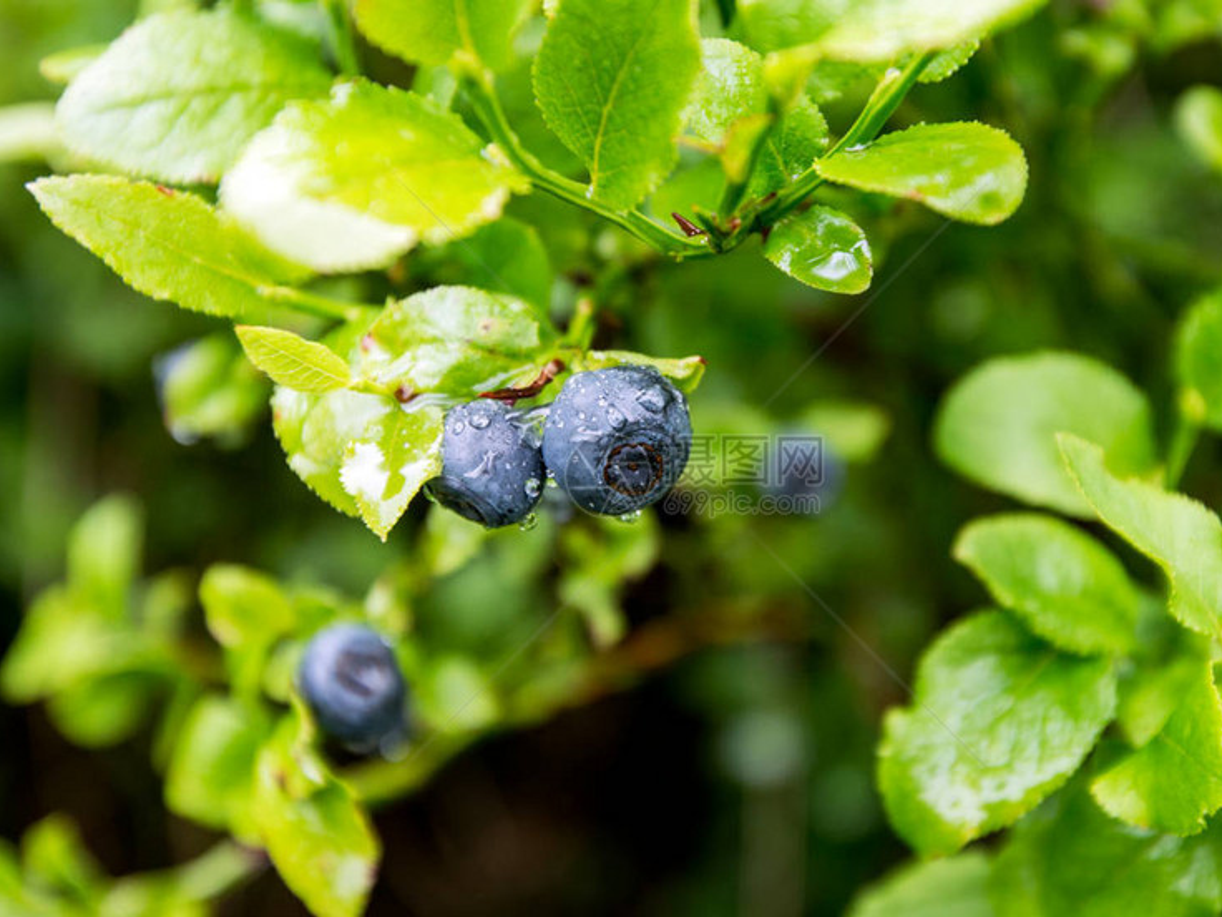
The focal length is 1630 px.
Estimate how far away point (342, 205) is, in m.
0.080
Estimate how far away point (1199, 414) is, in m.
0.118
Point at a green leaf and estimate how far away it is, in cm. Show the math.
Location: (364, 180)
Opposite edges: (221, 190), (517, 173)
Size in pixels = √((517 − 221)² + (190 − 173)²) = 296 px
Physical size ≈ 1.5 cm
Depth = focal length × physical size / size in pixels = 1630 × 1.5 / 296 = 8.3 cm
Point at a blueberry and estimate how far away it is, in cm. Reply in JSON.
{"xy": [616, 439], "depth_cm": 8.9}
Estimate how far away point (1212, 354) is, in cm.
12.0
